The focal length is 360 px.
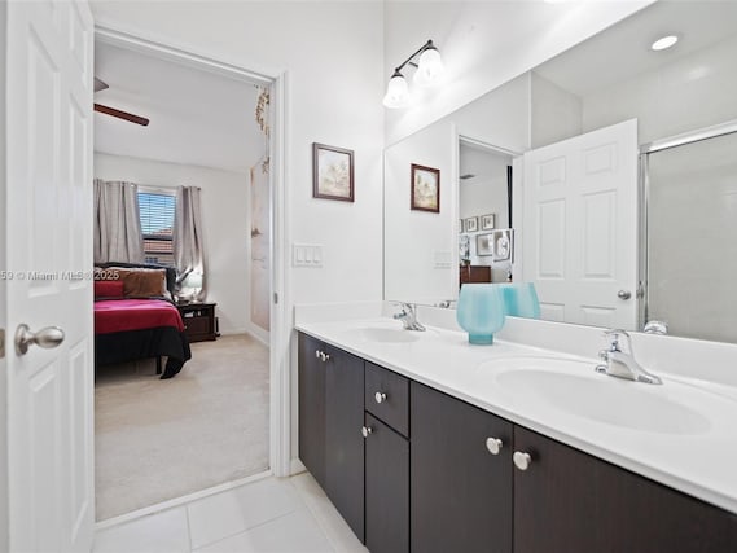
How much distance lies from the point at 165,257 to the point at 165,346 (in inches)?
92.6

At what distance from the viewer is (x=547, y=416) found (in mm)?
687

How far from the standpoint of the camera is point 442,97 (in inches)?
71.7

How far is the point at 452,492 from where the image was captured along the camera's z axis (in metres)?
0.88

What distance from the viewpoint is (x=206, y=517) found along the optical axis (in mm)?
1563

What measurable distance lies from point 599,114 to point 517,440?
3.45 feet

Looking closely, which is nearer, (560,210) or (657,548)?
(657,548)

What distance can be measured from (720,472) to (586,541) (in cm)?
24

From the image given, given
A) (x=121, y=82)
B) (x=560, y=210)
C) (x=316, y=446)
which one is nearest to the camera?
(x=560, y=210)

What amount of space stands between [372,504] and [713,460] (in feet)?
3.24

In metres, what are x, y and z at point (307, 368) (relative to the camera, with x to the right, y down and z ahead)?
(-0.30, 0.45, 1.77)

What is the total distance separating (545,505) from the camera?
2.20 feet

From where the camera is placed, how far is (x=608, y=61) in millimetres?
1141

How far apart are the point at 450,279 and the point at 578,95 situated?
902mm

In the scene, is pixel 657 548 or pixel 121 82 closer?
pixel 657 548

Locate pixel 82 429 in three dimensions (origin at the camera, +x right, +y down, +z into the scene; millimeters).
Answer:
(-1028, 549, 1288)

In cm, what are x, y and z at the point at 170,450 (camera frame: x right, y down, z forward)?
(-118, 103, 213)

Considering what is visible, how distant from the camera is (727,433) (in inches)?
24.6

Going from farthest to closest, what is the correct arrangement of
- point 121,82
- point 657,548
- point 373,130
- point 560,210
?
point 121,82 → point 373,130 → point 560,210 → point 657,548

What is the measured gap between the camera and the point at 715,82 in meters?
0.91

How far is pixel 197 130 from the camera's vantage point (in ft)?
13.2

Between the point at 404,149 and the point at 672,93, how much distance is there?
1259 millimetres

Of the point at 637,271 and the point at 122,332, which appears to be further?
the point at 122,332
